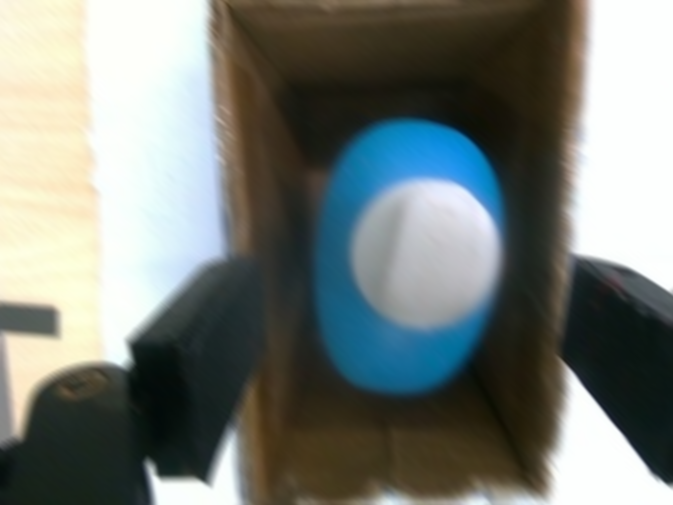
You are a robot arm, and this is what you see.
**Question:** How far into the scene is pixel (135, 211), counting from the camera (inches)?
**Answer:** 12.9 in.

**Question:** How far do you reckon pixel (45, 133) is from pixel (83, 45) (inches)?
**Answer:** 2.6 in.

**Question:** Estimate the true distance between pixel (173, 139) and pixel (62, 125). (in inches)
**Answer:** 3.1 in.

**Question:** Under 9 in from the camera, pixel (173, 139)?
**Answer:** No.

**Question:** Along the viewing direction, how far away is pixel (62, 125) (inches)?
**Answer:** 12.8 in.

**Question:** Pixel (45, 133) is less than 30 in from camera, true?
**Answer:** Yes.

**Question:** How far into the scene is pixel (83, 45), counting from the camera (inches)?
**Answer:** 12.3 in.

